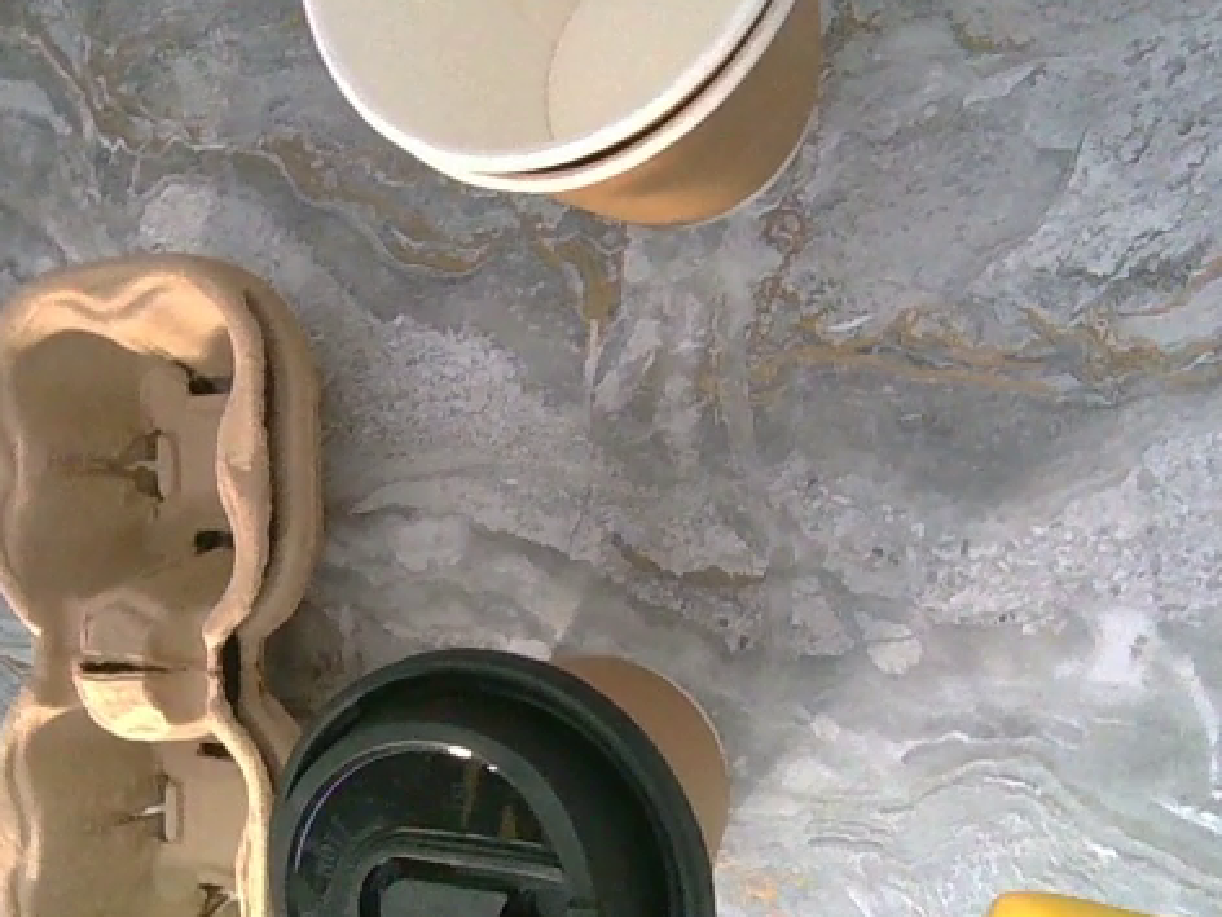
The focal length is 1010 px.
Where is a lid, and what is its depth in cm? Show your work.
Pixel: (493, 879)
Edges: (273, 887), (710, 887)
Size in the image = 710 - 273 = 437 px
Physical size ≈ 8.1 cm
Distance from the camera = focal length × physical size / size in the image = 1010 × 8.1 / 437 = 18.7 cm
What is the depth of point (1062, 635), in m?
0.223
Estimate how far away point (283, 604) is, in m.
0.260
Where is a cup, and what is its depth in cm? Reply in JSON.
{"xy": [456, 63], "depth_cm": 17.8}
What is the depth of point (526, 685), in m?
0.180
